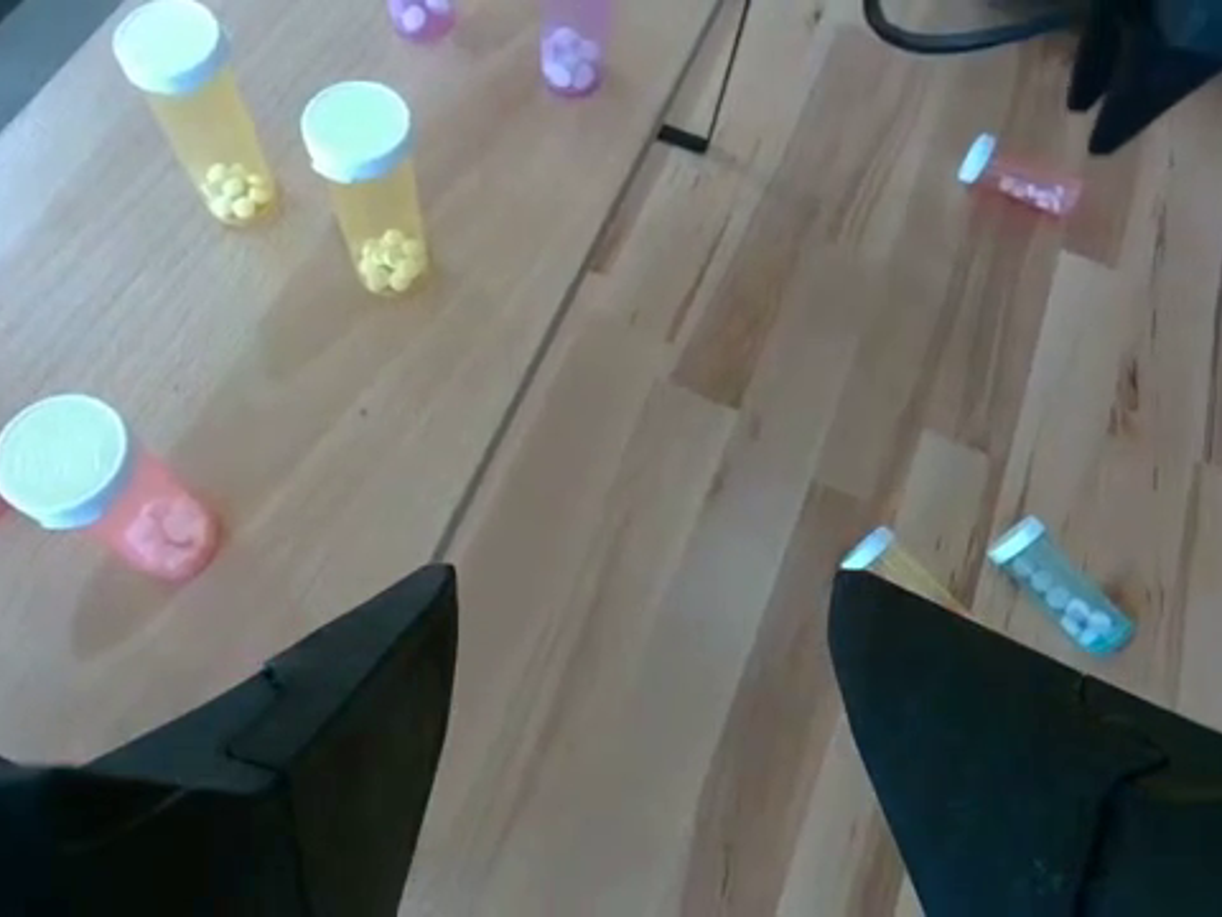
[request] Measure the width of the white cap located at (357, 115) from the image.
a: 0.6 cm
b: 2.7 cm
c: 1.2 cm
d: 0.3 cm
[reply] b: 2.7 cm
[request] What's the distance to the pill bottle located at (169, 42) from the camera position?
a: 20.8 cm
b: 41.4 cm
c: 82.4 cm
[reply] a: 20.8 cm
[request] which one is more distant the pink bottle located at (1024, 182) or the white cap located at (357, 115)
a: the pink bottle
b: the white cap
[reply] a: the pink bottle
